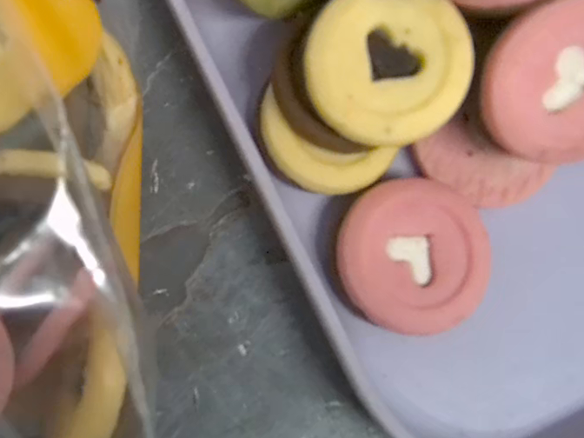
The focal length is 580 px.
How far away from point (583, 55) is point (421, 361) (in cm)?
6.3

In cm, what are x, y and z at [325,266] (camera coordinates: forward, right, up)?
(13.3, 0.6, -1.0)

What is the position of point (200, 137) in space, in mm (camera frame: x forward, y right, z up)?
(137, -22, 18)

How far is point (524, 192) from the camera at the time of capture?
5.53 inches

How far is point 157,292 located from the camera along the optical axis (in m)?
0.13

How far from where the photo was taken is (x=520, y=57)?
0.408ft

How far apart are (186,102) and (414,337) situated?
7.0 centimetres

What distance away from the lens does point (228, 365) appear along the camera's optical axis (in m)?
0.13

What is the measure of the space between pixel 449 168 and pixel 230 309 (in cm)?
5.4

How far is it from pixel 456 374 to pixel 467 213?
0.03m

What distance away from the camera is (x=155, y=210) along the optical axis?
131 mm

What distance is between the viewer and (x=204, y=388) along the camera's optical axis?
0.13m

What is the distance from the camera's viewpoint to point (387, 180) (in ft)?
0.46

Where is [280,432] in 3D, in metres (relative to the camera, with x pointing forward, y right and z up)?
(0.130, -0.004, -0.043)

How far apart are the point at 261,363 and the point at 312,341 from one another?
0.01 m

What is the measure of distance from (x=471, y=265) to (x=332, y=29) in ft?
0.17

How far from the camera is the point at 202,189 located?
135mm

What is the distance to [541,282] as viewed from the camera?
0.479ft
